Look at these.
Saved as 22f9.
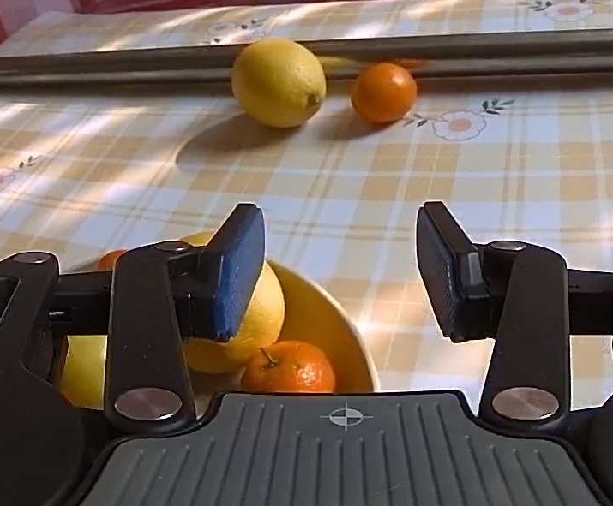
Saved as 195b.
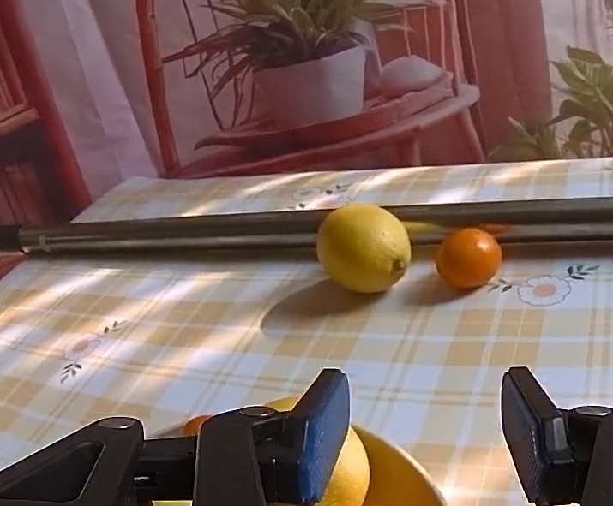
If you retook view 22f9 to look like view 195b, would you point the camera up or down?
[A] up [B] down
A
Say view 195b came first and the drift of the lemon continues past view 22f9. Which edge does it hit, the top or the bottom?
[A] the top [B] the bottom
A
